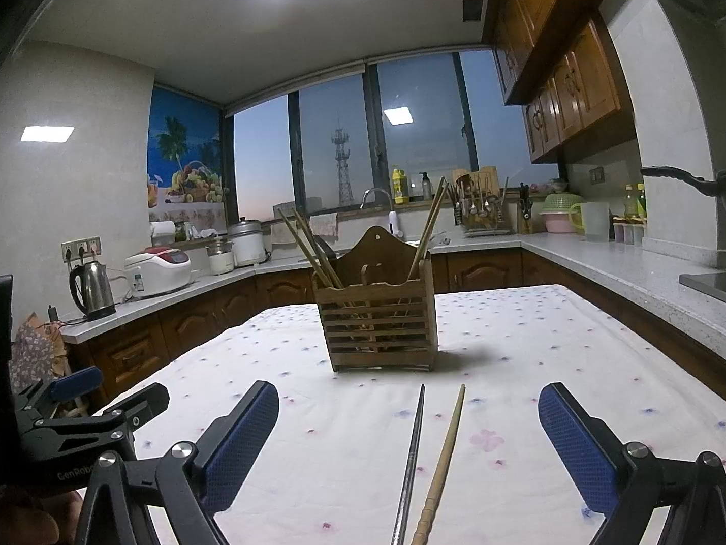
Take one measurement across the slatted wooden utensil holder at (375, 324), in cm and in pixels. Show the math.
Actual span: about 18.6 cm
Edges: (368, 229), (379, 366)
Apparent span = sqrt((379 - 368)^2 + (366 - 229)^2) = 137 px
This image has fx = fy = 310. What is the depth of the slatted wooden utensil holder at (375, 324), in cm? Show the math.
Distance = focal length * actual span / apparent span = 310 * 18.6 / 137 = 42.1 cm
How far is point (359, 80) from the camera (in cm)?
197.1
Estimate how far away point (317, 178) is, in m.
2.172
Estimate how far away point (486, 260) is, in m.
1.418
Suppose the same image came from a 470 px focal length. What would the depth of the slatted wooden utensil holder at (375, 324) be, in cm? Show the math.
Distance = focal length * actual span / apparent span = 470 * 18.6 / 137 = 63.8 cm
